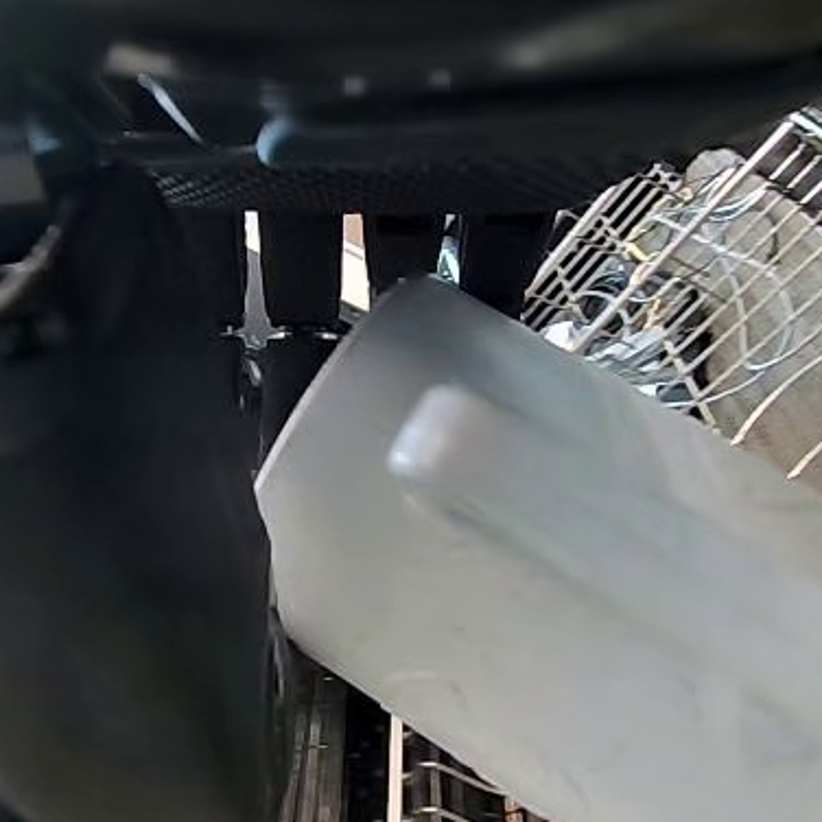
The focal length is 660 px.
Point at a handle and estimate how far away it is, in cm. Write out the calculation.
Location: (606, 556)
Edges: (535, 811), (746, 454)
Apparent size = √((746 − 535)² + (811 − 454)²) = 415 px
Physical size ≈ 5.2 cm
Distance from the camera = focal length × physical size ÷ apparent size = 660 × 5.2 ÷ 415 = 8.3 cm
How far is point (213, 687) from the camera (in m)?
0.064
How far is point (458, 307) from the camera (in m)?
0.100
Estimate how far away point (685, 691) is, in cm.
7.8
